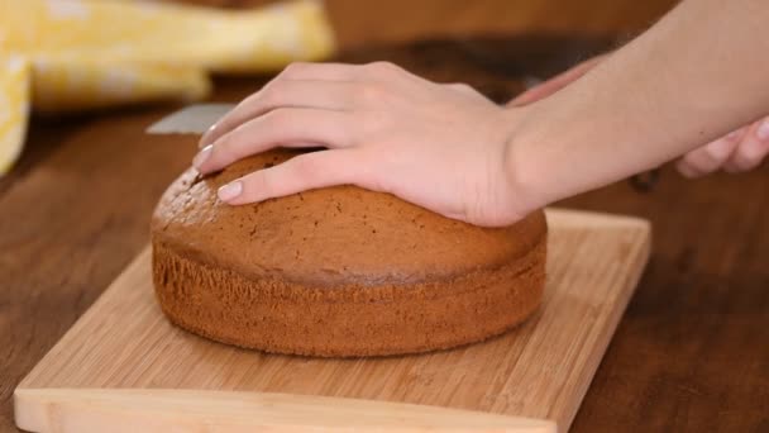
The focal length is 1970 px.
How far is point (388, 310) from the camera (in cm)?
108.6
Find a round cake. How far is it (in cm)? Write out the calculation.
Location: (338, 271)
Edge pixels: (156, 256), (543, 286)
Apparent span = √((543 - 156)² + (286 - 256)²) = 388 px
Real span ≈ 21.5 cm
Distance from the camera = focal length × real span / apparent span = 1970 × 21.5 / 388 = 109.2 cm
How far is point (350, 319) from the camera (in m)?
1.086
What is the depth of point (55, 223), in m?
1.330
